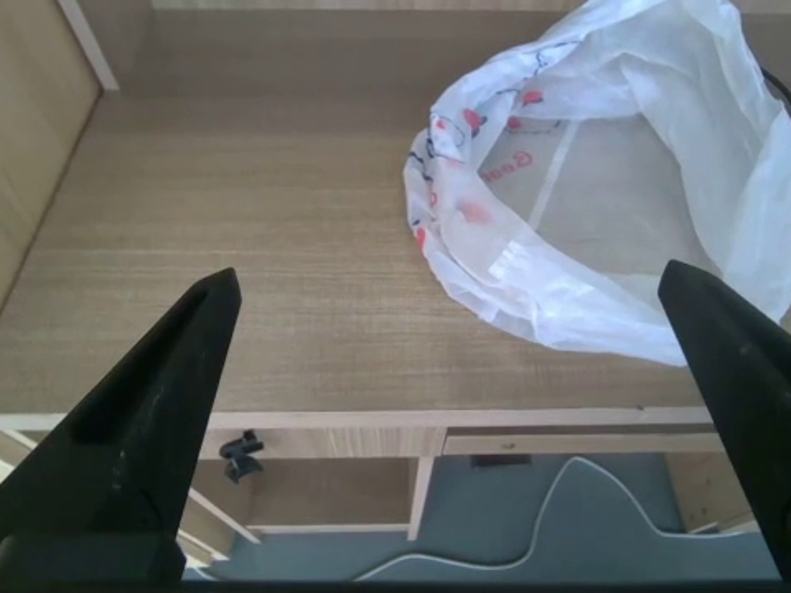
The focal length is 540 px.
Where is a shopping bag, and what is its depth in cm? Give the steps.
Position in the image: (742, 165)
Edges: (439, 281), (787, 110)
Size in pixels = sqrt((787 - 439)^2 + (281 - 110)^2) = 388 px
True size ≈ 25.5 cm
Depth = focal length * true size / size in pixels = 540 * 25.5 / 388 = 35.5 cm
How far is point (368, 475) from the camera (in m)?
0.864
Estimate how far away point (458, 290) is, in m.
0.377
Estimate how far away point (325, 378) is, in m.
0.350
